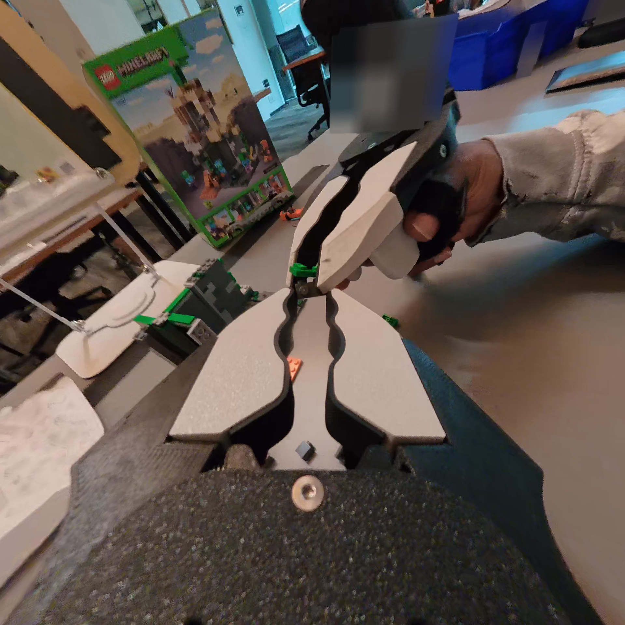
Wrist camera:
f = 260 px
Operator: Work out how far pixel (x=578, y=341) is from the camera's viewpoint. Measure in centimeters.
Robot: 18.6 cm
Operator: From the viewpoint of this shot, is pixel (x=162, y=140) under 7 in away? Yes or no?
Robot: No
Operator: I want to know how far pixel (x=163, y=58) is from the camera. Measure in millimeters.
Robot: 345 mm
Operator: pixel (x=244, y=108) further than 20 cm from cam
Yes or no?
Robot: Yes
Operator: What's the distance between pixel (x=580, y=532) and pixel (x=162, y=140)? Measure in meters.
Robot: 0.556 m
